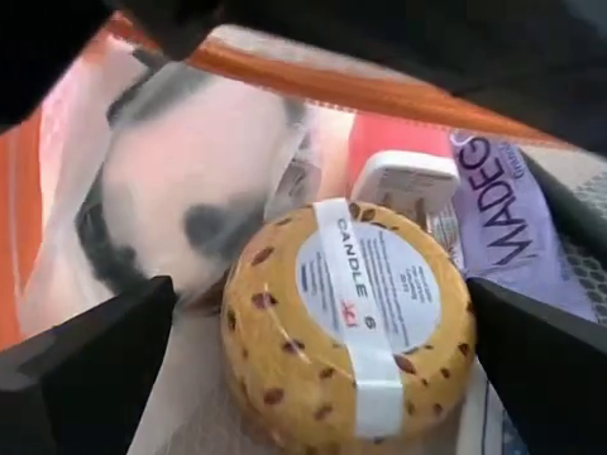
### Report the depth value at the spot at pixel 331,374.
[a] 8.0cm
[b] 17.4cm
a

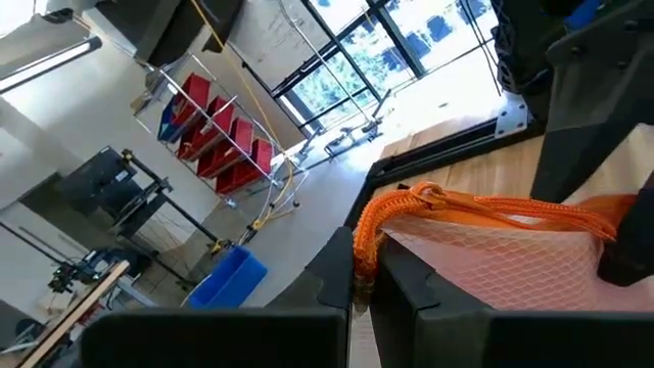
### Report the depth value at the spot at pixel 416,227.
[a] 11.5cm
[b] 23.8cm
a

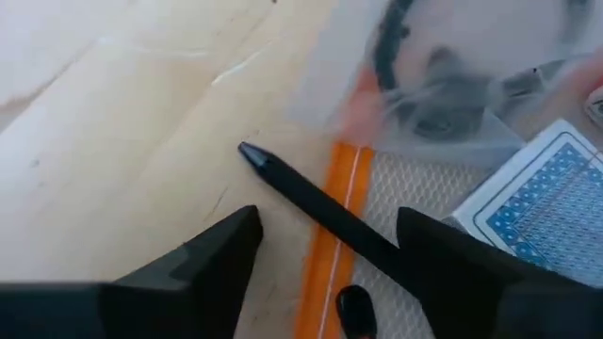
### Report the depth value at the spot at pixel 477,94.
[a] 11.6cm
[b] 5.7cm
a

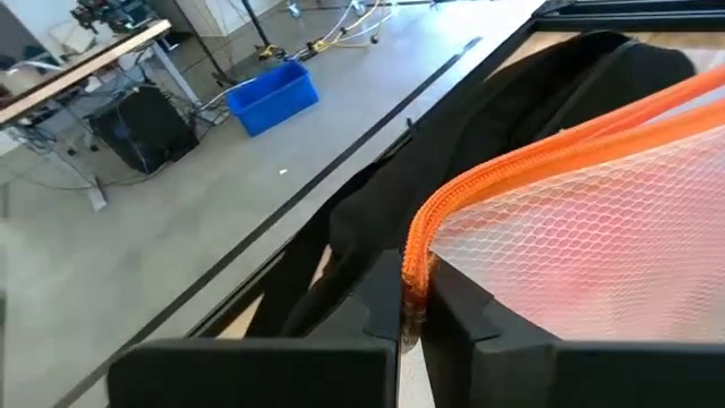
### Report the depth value at the spot at pixel 454,23.
[a] 158.9cm
[b] 89.2cm
[c] 505.0cm
[d] 283.3cm
d

